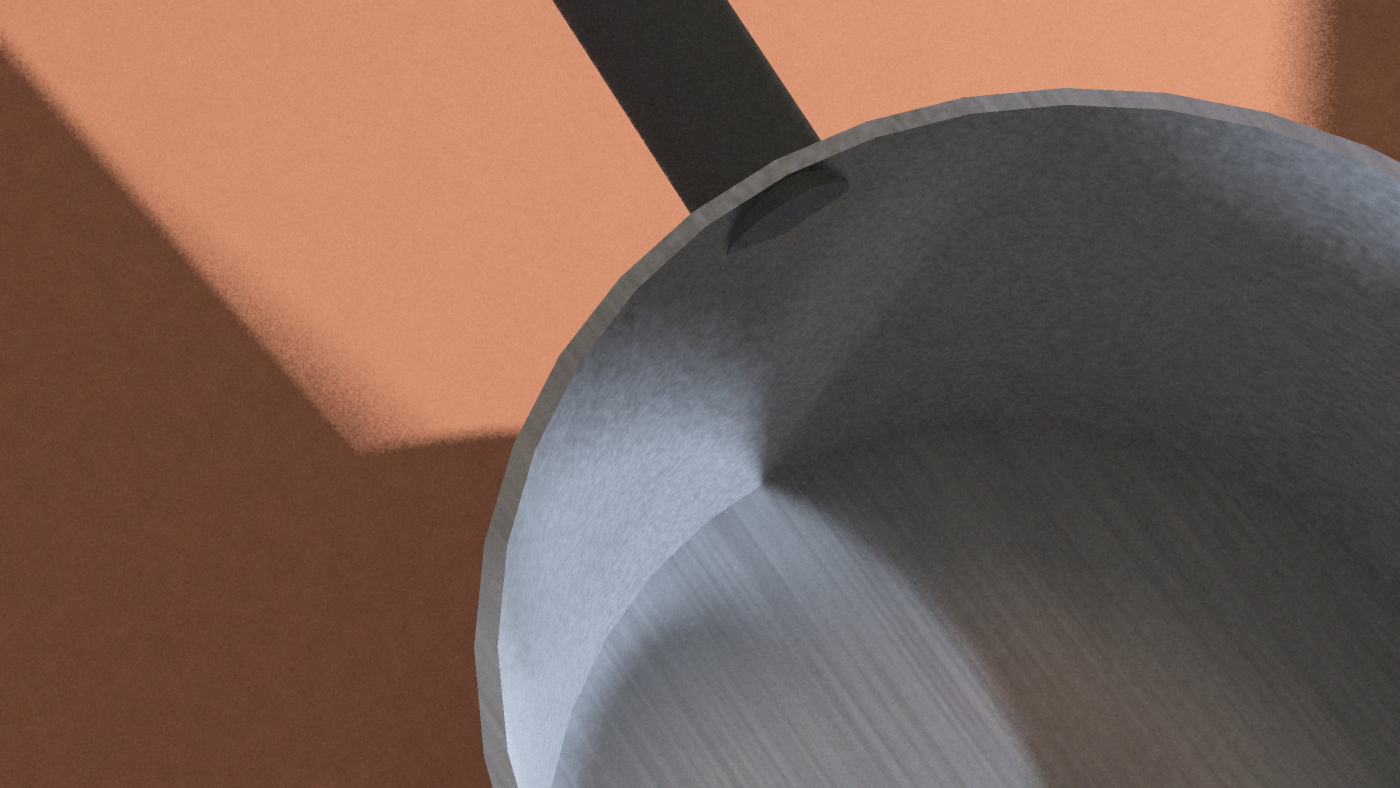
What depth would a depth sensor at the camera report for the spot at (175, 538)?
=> 43.0 centimetres
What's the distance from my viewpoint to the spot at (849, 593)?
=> 42.3 centimetres
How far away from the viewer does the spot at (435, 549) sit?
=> 43.0 centimetres
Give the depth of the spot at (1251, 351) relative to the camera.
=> 40.5 centimetres
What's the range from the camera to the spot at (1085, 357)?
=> 42.0 centimetres
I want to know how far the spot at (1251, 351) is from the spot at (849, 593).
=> 7.8 centimetres
